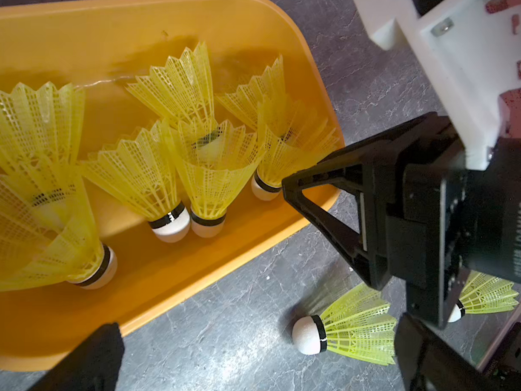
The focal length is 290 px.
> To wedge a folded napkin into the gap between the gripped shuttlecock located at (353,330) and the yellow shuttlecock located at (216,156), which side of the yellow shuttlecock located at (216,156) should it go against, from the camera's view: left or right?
right
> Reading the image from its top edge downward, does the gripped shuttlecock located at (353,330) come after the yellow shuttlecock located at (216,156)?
yes
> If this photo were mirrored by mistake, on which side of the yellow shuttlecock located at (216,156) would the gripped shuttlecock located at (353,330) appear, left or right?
left
